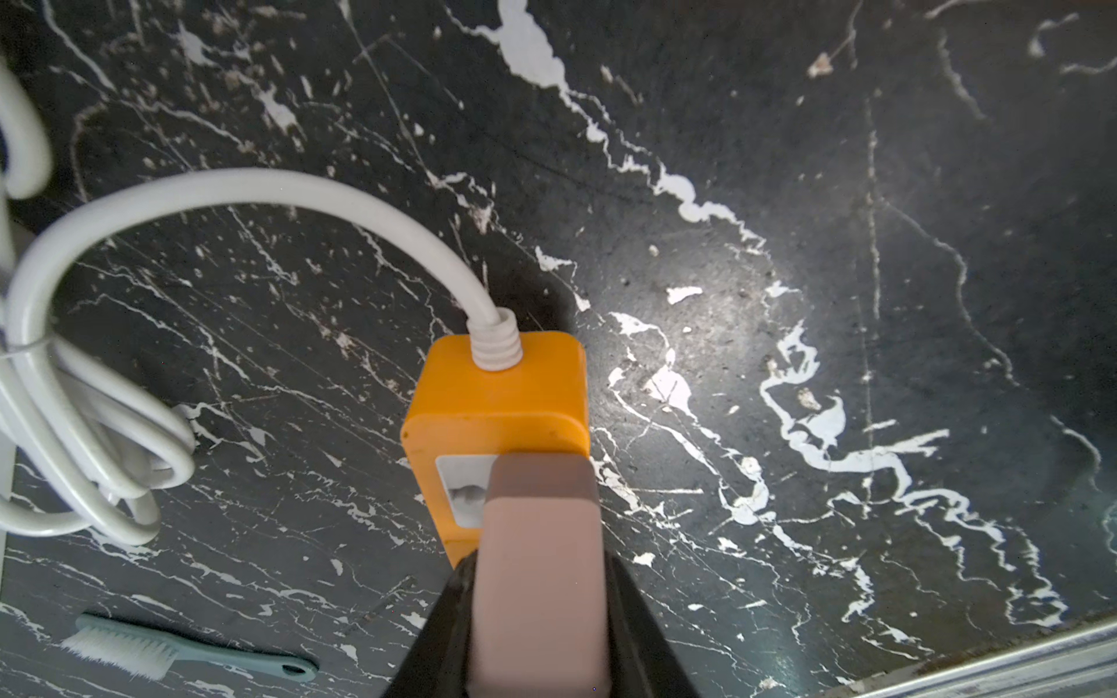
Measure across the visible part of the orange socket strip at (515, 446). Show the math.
Real size: about 4.7 cm
Endpoints: (405, 452), (589, 442)
Size in pixels = sqrt((589 - 405)^2 + (452 - 442)^2) = 184 px
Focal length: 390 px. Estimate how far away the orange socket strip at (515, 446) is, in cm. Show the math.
Distance = focal length * real size / size in pixels = 390 * 4.7 / 184 = 10.0 cm
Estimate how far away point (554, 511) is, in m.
0.086
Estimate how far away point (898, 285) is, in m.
0.118
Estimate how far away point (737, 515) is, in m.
0.174
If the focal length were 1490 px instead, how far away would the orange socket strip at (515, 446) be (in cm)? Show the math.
Distance = focal length * real size / size in pixels = 1490 * 4.7 / 184 = 38.1 cm
